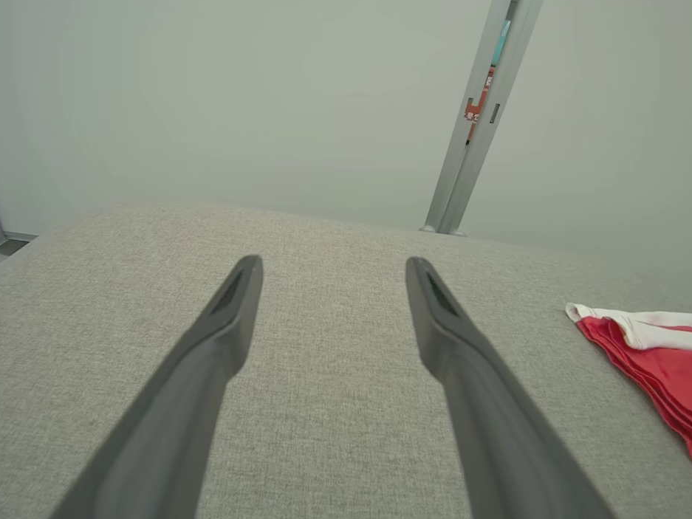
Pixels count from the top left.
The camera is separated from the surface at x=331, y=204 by 75.4 cm.
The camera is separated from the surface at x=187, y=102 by 64.2 cm.
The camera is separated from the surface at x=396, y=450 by 20.7 cm.
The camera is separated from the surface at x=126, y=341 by 23.7 cm.
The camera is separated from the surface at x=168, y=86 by 62.6 cm.
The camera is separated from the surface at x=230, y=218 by 40.9 cm.
